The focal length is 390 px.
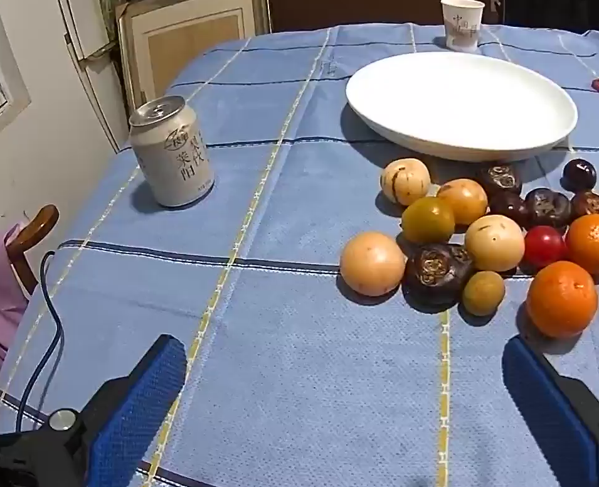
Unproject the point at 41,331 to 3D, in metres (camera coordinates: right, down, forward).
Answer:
(-0.223, 0.075, 0.271)

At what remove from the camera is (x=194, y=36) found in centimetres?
129.1

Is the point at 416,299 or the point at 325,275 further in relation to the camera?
the point at 325,275

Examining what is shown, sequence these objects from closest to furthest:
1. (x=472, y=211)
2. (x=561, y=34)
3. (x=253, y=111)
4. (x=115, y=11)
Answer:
(x=472, y=211) < (x=253, y=111) < (x=561, y=34) < (x=115, y=11)

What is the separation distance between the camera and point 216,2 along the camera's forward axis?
121.5 centimetres

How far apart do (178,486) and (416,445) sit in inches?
5.29

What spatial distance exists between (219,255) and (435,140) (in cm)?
19.9

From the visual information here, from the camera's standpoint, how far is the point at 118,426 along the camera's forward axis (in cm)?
7.3

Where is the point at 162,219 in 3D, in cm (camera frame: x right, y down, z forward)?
(-12.9, -2.2, 34.6)

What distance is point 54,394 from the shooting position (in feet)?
0.749

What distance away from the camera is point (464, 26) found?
0.503 metres

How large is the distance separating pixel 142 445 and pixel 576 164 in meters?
0.364

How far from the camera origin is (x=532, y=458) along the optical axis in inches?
6.07

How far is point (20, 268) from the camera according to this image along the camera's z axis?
547 millimetres

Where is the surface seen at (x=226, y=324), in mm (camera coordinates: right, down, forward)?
(-50, 55, 256)

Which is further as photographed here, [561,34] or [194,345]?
[561,34]

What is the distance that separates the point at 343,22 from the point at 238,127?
3.533 ft

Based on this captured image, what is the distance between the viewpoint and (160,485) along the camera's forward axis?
180 mm

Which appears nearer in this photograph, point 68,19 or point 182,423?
point 182,423

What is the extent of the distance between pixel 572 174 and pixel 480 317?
0.568ft

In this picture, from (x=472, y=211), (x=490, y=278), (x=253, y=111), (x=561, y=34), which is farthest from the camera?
(x=561, y=34)

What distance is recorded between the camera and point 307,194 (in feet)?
1.103

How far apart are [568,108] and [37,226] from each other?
0.769 metres
